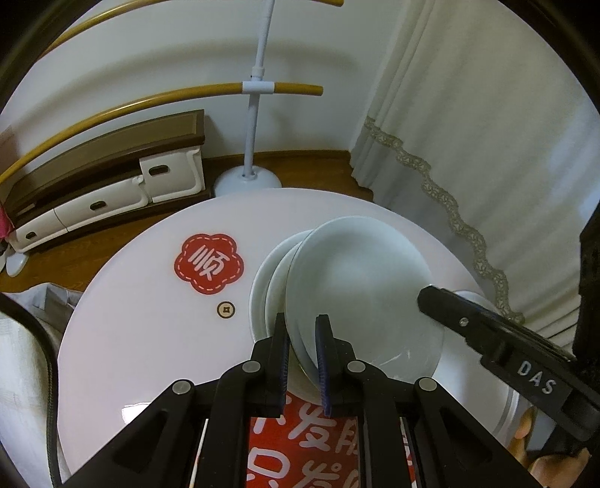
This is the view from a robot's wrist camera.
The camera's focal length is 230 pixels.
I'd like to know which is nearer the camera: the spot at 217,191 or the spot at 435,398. spot at 435,398
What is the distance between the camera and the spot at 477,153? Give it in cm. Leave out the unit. 63.6
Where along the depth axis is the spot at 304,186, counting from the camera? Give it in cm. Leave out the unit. 128.1
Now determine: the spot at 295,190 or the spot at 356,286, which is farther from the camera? spot at 295,190
